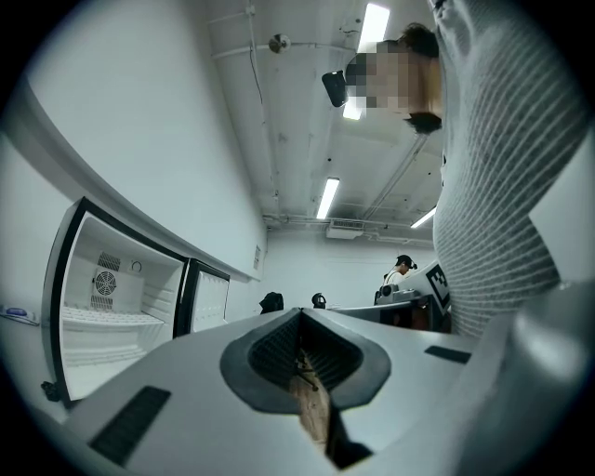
Input: Is the camera closer to the spot at 278,109 than to the spot at 417,187? True or false?
Output: True
Input: Depth of the spot at 196,231 from the viewer, in feet? No need to be exact.
Output: 4 feet
Input: What distance is the spot at 191,251 from the camera at, in feet? No need to be exact.
Output: 4 feet
Input: Say the depth of the spot at 219,149. Use feet. No need to be exact.
Output: 5 feet
Input: Give me the range from the camera to the spot at 333,291. Use feet. No need to be exact.
Output: 12 feet
Input: Checking: how far is the spot at 353,298 from my camera right now, in feet? No need to be exact.
Output: 11 feet
Input: If you measured straight from the spot at 219,149 to the spot at 196,231 with a ruler, what would you get, in feet? No need to be exact.
Output: 3 feet
